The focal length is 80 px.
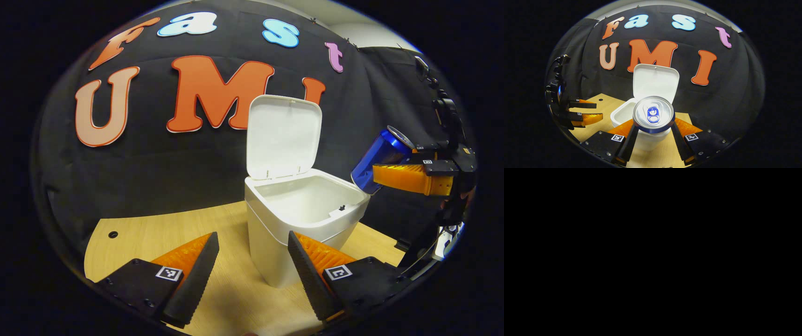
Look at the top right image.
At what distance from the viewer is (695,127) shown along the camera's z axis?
0.085m

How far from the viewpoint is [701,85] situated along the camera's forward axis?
49.3cm

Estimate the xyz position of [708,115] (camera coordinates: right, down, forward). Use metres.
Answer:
(0.559, 0.342, 0.545)

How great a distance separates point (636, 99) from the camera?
35.2 cm

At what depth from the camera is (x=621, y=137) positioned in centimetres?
6.0

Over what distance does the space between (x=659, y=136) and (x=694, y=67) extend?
1.653 feet

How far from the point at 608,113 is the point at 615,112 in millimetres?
454

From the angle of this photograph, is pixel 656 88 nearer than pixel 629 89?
Yes

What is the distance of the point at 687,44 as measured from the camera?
39.3cm

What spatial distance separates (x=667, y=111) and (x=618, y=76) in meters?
0.631

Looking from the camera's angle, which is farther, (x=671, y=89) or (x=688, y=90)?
(x=688, y=90)

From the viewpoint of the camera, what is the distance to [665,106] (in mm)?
116

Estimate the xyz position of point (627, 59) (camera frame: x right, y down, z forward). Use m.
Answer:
(-0.200, -0.235, 0.526)

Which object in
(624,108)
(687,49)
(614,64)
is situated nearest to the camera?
(624,108)

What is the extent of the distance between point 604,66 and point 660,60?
55.6 cm

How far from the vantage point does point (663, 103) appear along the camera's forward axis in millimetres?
119

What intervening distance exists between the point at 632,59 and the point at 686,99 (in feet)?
1.873

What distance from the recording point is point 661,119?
0.101 meters

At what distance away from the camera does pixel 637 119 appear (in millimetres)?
102

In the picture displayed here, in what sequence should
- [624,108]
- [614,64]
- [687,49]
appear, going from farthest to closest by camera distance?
[614,64], [687,49], [624,108]

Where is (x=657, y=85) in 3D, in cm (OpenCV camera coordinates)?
(1.7, 0.0, 30.7)

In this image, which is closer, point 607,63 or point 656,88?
point 656,88

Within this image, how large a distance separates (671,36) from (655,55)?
193 millimetres
